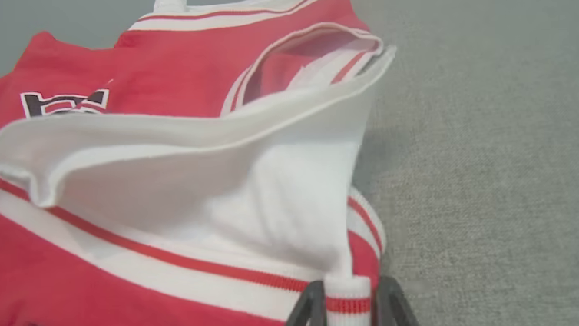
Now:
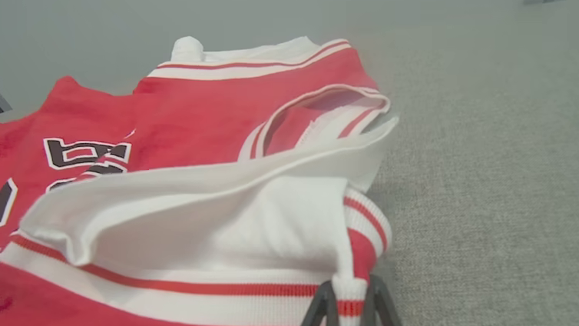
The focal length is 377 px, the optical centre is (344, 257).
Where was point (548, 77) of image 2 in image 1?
[550, 13]
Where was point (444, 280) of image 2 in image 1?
[445, 213]
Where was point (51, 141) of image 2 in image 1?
[28, 95]
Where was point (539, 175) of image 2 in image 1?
[543, 107]
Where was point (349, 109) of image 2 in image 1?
[340, 53]
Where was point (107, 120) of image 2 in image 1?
[86, 73]
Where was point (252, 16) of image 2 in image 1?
out of view
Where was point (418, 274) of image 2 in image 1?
[417, 208]
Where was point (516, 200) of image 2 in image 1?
[520, 132]
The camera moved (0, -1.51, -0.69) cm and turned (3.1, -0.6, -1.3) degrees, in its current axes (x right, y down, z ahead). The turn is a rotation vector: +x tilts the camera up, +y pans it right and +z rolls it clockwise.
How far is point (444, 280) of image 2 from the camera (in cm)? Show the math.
In image 1: (445, 213)
Lens distortion: small
With the camera's turn undone = (445, 213) rotated by (-3.1, 0.6, 1.3) degrees = (450, 236)
Disparity in y = 236 - 280 = -44 px
Pixels from centre = 236 - 257 = -21 px
Depth = (focal length * move down - pixels from centre * move ahead) / disparity = (377 * (-1.51) - (-21) * (-0.69)) / (-44) = (-569.27 - 14.49) / (-44) = -583.76 / (-44) = 13.3 cm
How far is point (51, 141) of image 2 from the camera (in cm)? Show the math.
In image 1: (28, 95)
Lens distortion: too large to triangulate
Depth: about 22.6 cm
